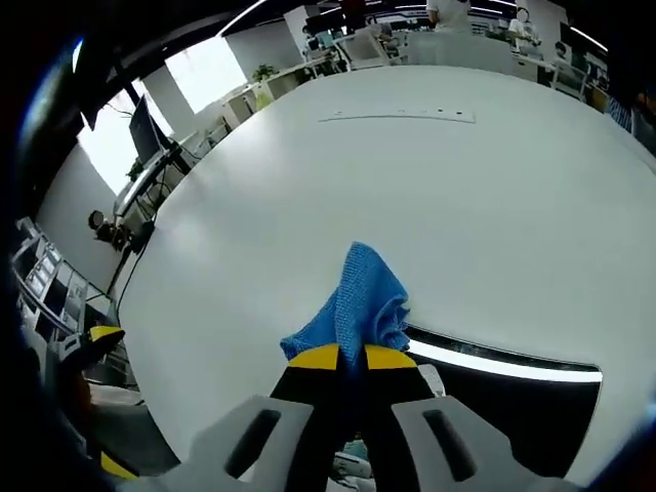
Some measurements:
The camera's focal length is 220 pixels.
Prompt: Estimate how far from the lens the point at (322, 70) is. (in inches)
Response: 113.9 in.

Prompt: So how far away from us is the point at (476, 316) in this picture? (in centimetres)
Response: 12.2 cm.

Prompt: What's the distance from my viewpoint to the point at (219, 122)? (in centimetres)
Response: 370.1 cm.

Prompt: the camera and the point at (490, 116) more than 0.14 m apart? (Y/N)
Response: Y.

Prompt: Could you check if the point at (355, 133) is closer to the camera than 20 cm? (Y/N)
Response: N.

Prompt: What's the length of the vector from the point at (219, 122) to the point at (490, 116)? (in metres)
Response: 5.204 m.

